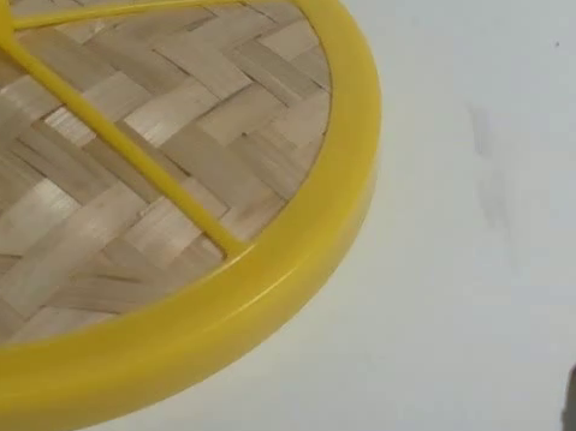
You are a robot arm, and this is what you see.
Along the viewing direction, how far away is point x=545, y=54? approx. 14.0 in
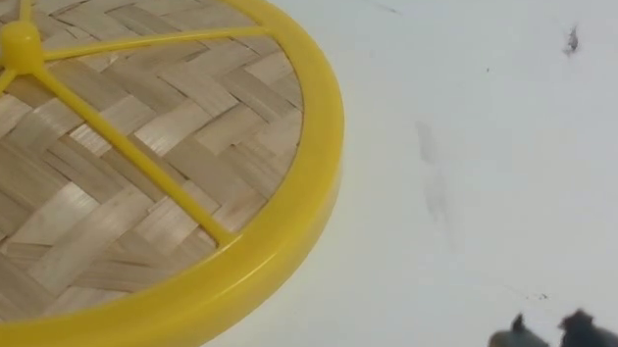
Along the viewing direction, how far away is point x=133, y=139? approx. 11.3 in
